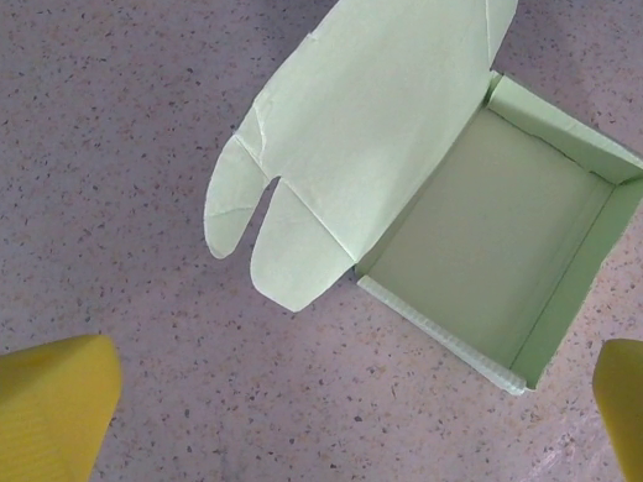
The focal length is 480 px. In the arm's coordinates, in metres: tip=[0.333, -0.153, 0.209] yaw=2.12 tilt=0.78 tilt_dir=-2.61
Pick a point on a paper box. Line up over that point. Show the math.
Paper box: pixel (497, 249)
Where the gripper would land: (349, 346)
Error right in the picture ≈ 0.091 m
Error up in the picture ≈ 0.058 m
Picture right, in the arm's axes = (cos(yaw), sin(yaw)) = (cos(2.12), sin(2.12)) = (-0.522, 0.853)
Picture up, in the arm's axes = (-sin(yaw), cos(yaw)) = (-0.853, -0.522)
Move = error right × picture right + error up × picture up = 0.091 × (-0.522, 0.853) + 0.058 × (-0.853, -0.522) = (-0.097, 0.047) m
Goal = tip + move = (0.333, -0.153) + (-0.097, 0.047) = (0.236, -0.106) m
Distance to move = √((-0.097)² + 0.047²) = 0.108 m
Lined up before the move (within 0.02 m)? 0.108 ≥ 0.02, so no
